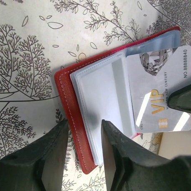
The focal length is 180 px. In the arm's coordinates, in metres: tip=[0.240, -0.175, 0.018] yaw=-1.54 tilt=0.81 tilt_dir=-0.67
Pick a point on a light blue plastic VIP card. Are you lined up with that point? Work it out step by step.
Light blue plastic VIP card: pixel (159, 94)
Where the gripper would land if it went straight down: (83, 123)
Gap right in the picture ≈ 0.074 m
Gap up in the picture ≈ 0.020 m
Picture right, in the arm's axes = (cos(yaw), sin(yaw)) = (cos(-1.54), sin(-1.54)) = (0.031, -1.000)
Picture up, in the arm's axes = (-sin(yaw), cos(yaw)) = (1.000, 0.031)
Move = gap right × picture right + gap up × picture up = 0.074 × (0.031, -1.000) + 0.020 × (1.000, 0.031) = (0.022, -0.073) m
New position = tip + move = (0.240, -0.175) + (0.022, -0.073) = (0.262, -0.248) m
Length of the move = √(0.022² + (-0.073)²) = 0.076 m
Lined up (within 0.02 m)? 0.076 ≥ 0.02, so no
